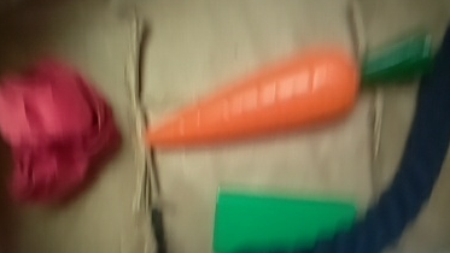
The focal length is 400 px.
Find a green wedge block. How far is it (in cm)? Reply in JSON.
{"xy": [253, 221], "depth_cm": 17.6}
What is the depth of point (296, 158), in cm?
19.1
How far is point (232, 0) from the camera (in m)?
0.194
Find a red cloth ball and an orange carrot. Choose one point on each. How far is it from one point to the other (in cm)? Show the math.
Red cloth ball: pixel (57, 127), depth: about 15.0 cm
Orange carrot: pixel (307, 90), depth: about 16.8 cm
Difference in the image plane: about 10.0 cm
Depth difference = 16.8 - 15.0 = 1.8 cm
Straight-line distance = sqrt(difference in the image plane^2 + depth difference^2) = sqrt(10.0^2 + 1.8^2) = 10.2 cm
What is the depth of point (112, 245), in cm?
19.2
